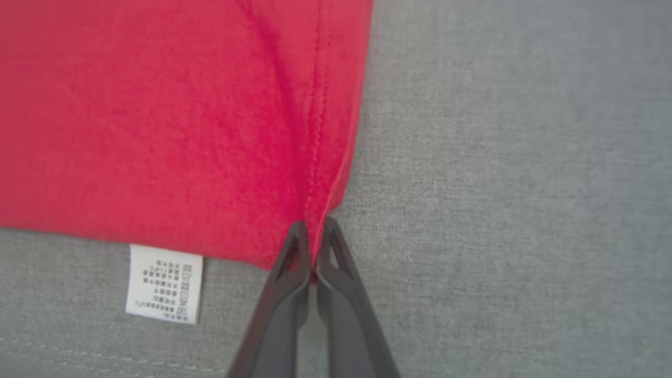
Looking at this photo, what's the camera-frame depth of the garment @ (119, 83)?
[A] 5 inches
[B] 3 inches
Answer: A
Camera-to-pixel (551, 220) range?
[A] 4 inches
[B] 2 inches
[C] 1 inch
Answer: A
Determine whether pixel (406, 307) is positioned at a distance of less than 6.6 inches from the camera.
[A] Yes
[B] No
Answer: A
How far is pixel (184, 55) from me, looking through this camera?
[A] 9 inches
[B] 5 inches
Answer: B
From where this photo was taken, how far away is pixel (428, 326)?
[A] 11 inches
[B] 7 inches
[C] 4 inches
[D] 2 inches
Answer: C
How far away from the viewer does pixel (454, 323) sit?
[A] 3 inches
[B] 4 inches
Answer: B
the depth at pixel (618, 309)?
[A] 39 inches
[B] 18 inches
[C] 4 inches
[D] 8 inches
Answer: C
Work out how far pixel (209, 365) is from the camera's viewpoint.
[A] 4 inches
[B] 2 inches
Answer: A
